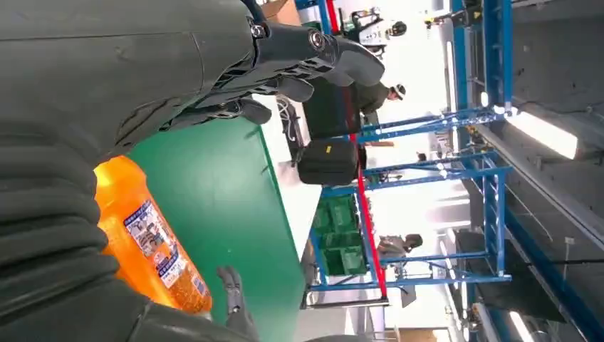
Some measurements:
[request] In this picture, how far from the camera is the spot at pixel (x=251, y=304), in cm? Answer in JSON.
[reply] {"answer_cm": 67.5}
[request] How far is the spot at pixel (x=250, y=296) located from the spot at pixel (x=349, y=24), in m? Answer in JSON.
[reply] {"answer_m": 3.821}
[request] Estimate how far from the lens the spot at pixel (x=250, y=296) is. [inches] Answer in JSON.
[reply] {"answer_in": 26.5}
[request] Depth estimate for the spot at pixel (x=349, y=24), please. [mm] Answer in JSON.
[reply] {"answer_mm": 3783}
